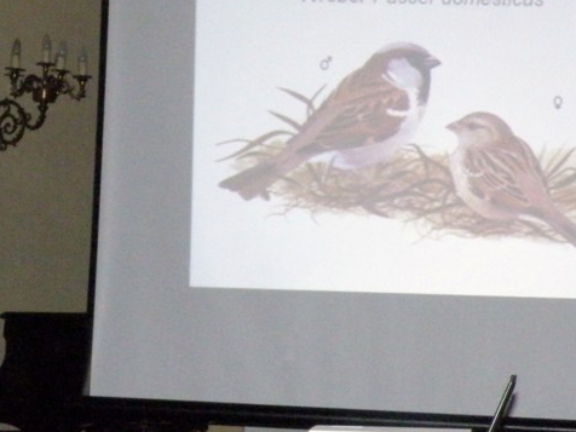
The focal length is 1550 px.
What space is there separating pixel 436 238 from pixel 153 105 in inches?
39.1

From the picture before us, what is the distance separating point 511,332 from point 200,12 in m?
1.41

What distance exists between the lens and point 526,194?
4.86 m

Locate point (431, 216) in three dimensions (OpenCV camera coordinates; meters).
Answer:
(0.45, 0.00, 4.88)

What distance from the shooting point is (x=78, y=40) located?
24.6 feet

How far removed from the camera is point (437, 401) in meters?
4.82

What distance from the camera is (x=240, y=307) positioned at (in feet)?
16.0

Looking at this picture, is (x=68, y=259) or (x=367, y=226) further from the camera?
(x=68, y=259)

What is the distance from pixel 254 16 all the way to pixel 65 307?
285 cm

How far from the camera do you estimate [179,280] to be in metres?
4.87

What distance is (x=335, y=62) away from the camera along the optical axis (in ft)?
16.2

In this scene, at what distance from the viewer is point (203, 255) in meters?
4.88

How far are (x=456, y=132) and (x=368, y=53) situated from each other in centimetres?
38

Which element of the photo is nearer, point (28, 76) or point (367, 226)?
point (367, 226)

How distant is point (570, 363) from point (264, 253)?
0.99 meters

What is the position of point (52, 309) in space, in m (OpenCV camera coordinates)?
(-1.12, 0.44, 7.34)

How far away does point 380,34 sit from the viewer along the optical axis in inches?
195

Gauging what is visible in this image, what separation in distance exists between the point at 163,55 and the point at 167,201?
47 cm

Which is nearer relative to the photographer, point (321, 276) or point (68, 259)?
point (321, 276)

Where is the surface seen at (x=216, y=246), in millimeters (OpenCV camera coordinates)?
(-227, 95, 4890)

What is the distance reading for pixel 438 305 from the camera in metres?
4.84
